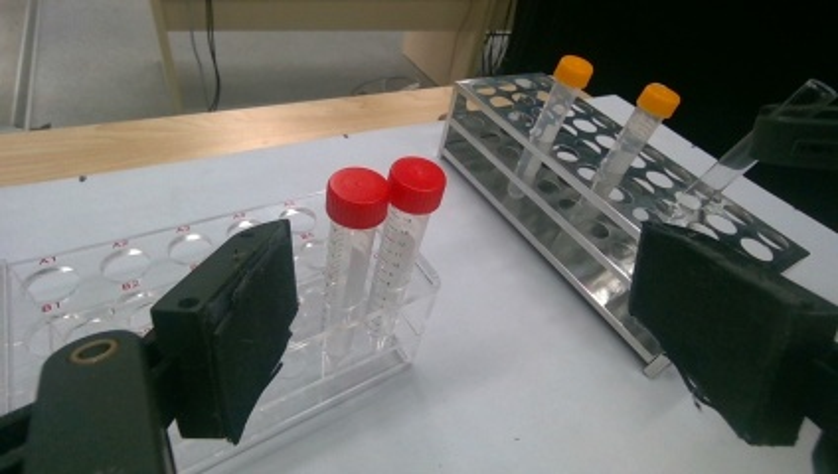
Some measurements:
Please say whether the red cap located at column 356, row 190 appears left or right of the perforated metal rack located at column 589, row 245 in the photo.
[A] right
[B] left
[B] left
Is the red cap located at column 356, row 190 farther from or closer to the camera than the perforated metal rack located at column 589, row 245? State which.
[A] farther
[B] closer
[B] closer
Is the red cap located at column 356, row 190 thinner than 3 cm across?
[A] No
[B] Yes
[B] Yes
